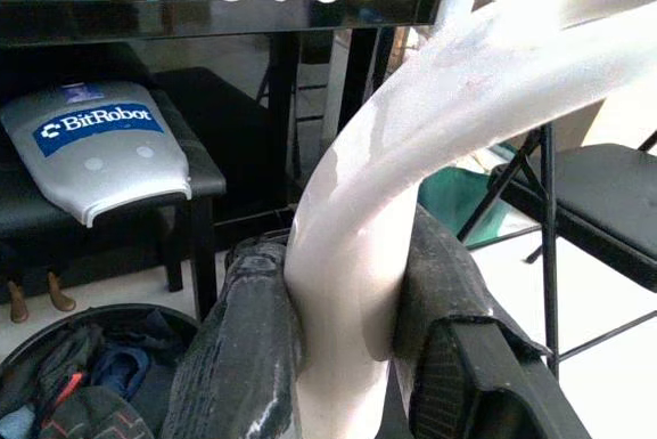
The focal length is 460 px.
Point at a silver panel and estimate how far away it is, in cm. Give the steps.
Pixel: (99, 143)
Edges: (29, 170), (171, 129)
Span in pixels = √((171 − 29)² + (170 − 129)²) = 148 px
Real span ≈ 17.1 cm
Distance = focal length × real span / span in pixels = 460 × 17.1 / 148 = 53.1 cm
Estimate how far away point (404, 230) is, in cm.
6.9
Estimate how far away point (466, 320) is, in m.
0.062
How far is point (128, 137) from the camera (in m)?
0.535
